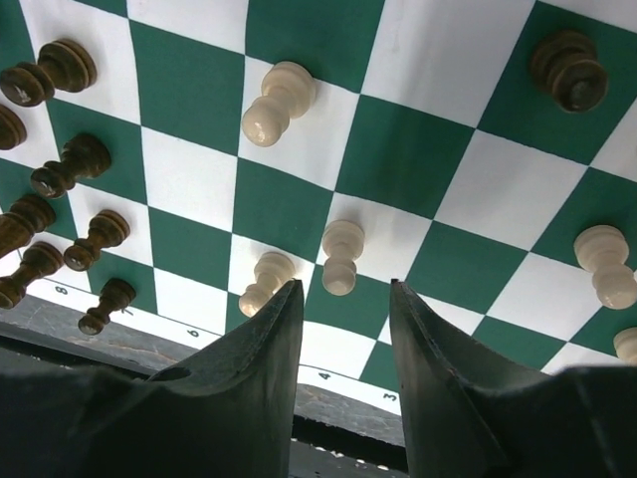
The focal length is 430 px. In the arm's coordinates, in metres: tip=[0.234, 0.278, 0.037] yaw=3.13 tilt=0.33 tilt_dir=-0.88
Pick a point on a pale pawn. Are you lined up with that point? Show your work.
Pale pawn: at (340, 257)
Spot straight below the gripper: (345, 290)
Gap right in the image: about -0.004 m
Gap up in the image: about 0.005 m
Image right, in the arm's axes = (cos(yaw), sin(yaw)) = (cos(3.13), sin(3.13)) = (-1.000, 0.012)
Image up, in the arm's axes = (-sin(yaw), cos(yaw)) = (-0.012, -1.000)
Move = gap right * image right + gap up * image up = -0.004 * (-1.000, 0.012) + 0.005 * (-0.012, -1.000) = (0.004, -0.005) m
New position = tip + move = (0.234, 0.278) + (0.004, -0.005) = (0.238, 0.273) m
Distance to move = sqrt(0.004^2 + (-0.005)^2) = 0.006 m
Lined up (within 0.02 m)? 0.006 < 0.02, so yes
